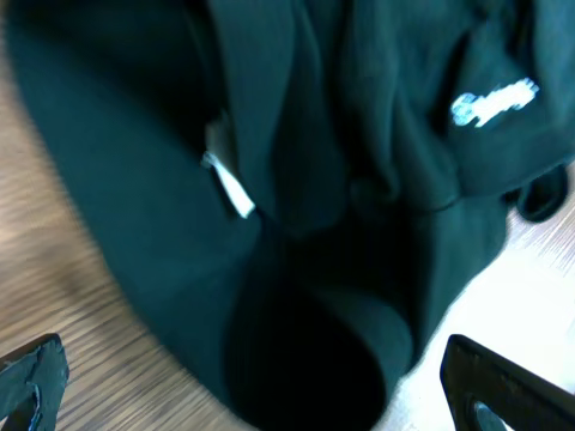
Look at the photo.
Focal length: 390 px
Say whether the cloth near column 247, row 289 is less than 2.9 centimetres from the pincer tips.
nope
